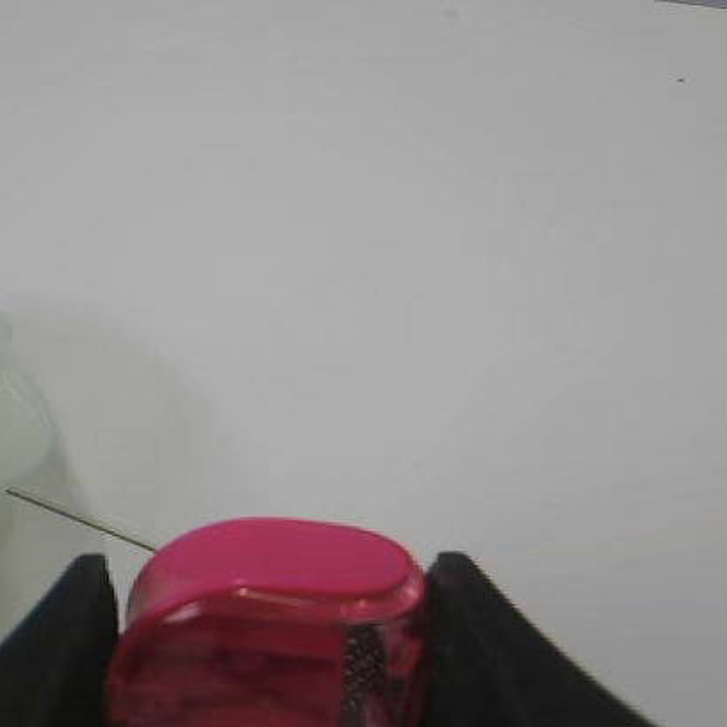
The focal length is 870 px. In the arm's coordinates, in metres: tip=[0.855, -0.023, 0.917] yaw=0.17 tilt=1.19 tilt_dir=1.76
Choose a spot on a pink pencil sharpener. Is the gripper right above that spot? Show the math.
Pink pencil sharpener: pixel (269, 660)
Where the gripper would land: (264, 577)
Offset right in the image ≈ 0.000 m
Offset up in the image ≈ -0.017 m
Image right, in the arm's axes = (cos(yaw), sin(yaw)) = (cos(0.17), sin(0.17)) = (0.986, 0.169)
Image up, in the arm's axes = (-sin(yaw), cos(yaw)) = (-0.169, 0.986)
Move = offset right × image right + offset up × image up = 0.000 × (0.986, 0.169) + (-0.017) × (-0.169, 0.986) = (0.003, -0.017) m
Goal = tip + move = (0.855, -0.023) + (0.003, -0.017) = (0.858, -0.040) m
Distance to move = √(0.003² + (-0.017)²) = 0.017 m
Lined up (within 0.02 m)? 0.017 < 0.02, so yes
